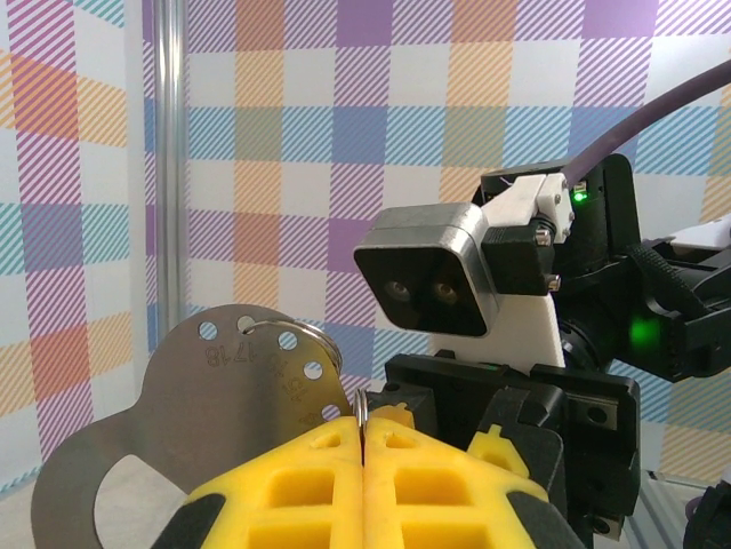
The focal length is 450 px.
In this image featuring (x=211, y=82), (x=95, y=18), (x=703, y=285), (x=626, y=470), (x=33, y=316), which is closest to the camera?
(x=626, y=470)

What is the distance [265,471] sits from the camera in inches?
2.78

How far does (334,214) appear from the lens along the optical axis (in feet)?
2.431

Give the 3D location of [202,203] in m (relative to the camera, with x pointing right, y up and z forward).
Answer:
(-0.279, 0.130, 0.801)

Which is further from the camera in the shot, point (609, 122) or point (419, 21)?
point (419, 21)

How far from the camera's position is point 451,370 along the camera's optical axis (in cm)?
17.2

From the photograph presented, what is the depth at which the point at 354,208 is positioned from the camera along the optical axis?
0.731 meters

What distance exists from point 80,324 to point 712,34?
3.103ft

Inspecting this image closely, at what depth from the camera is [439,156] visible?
26.85 inches

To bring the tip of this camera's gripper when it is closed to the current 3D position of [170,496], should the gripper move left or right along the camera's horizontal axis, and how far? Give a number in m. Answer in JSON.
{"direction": "left", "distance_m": 0.231}

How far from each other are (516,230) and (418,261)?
31mm

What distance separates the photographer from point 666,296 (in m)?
0.213

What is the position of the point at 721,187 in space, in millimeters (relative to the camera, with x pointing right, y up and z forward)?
(481, 118, 589)

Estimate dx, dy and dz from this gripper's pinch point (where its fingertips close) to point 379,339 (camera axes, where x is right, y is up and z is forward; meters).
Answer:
(0.034, -0.070, 0.655)

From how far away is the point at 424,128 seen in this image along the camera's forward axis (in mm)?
682

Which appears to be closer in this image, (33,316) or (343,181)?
(33,316)

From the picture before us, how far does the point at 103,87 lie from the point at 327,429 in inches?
29.64

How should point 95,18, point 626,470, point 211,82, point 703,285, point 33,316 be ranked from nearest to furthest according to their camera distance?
point 626,470 < point 703,285 < point 33,316 < point 95,18 < point 211,82

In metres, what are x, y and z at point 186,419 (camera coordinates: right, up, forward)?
(-0.056, -0.046, 0.145)

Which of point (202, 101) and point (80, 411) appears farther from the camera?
point (202, 101)

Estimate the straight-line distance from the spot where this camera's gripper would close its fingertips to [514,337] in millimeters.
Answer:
95

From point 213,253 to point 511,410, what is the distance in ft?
2.437

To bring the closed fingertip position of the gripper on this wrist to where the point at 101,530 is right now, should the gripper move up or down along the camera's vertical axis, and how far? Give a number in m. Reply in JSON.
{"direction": "down", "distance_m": 0.240}

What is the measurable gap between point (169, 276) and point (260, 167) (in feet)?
0.847

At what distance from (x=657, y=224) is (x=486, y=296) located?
0.605 meters

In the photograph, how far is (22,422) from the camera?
0.581 meters

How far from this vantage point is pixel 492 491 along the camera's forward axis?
0.064 m
